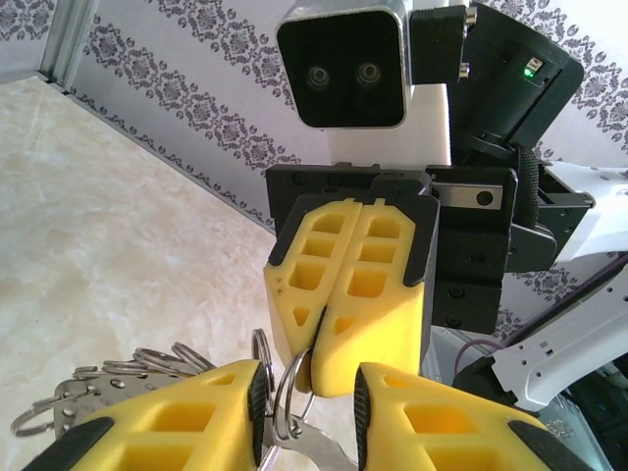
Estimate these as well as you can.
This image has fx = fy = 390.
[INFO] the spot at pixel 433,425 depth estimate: 7.3 cm
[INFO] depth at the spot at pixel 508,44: 17.6 cm
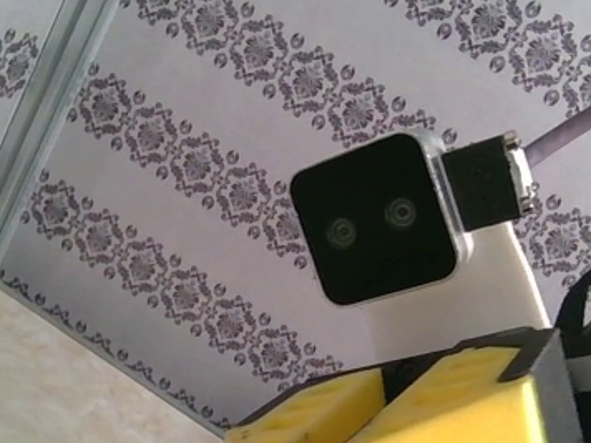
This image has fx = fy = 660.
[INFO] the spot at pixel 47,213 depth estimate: 75.6 cm
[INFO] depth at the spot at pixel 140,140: 72.4 cm
